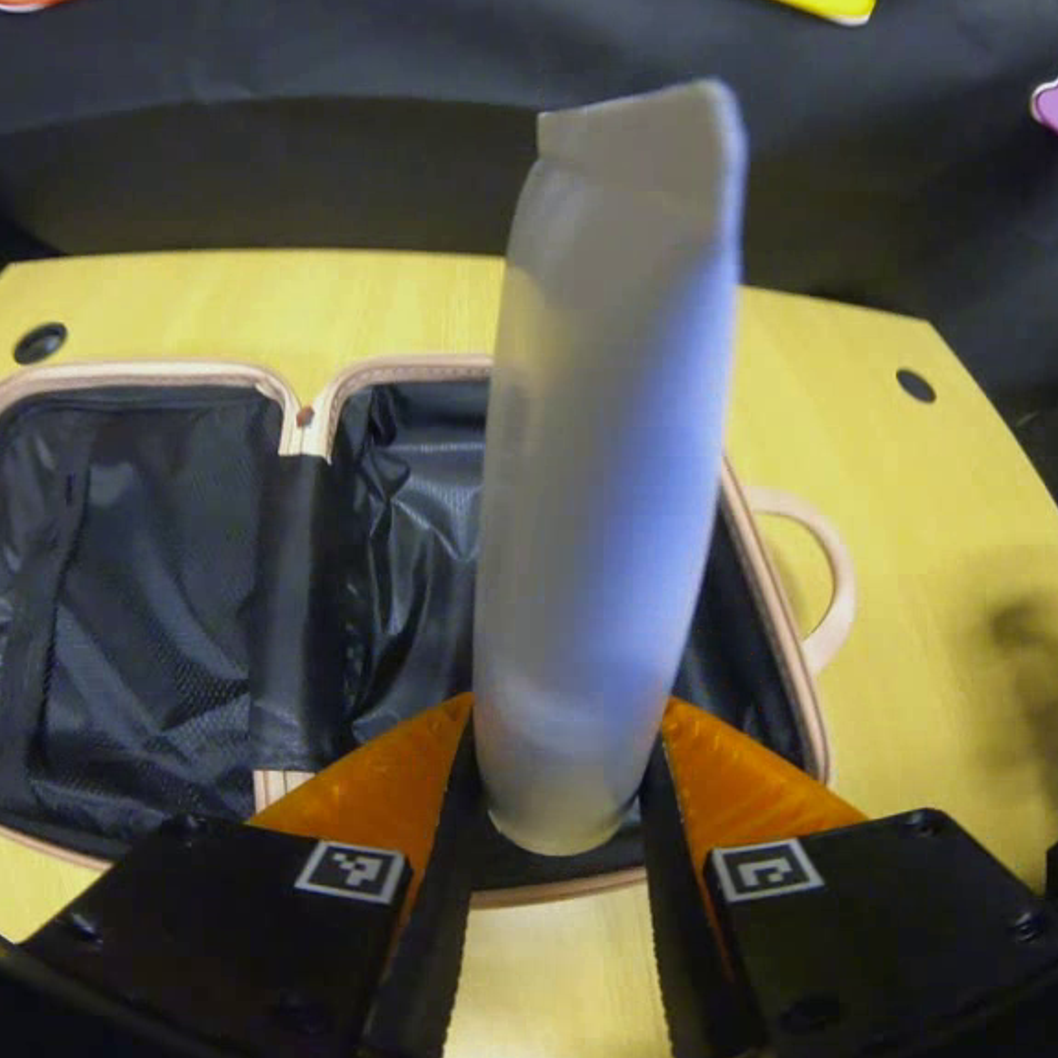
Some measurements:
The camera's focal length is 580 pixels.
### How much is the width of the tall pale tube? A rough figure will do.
0.03 m, roughly.

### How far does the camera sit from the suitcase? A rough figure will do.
I'd estimate 0.20 m.

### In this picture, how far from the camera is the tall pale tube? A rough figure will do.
Estimated at 0.07 m.

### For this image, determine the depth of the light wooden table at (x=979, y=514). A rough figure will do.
The light wooden table sits about 0.43 m away.

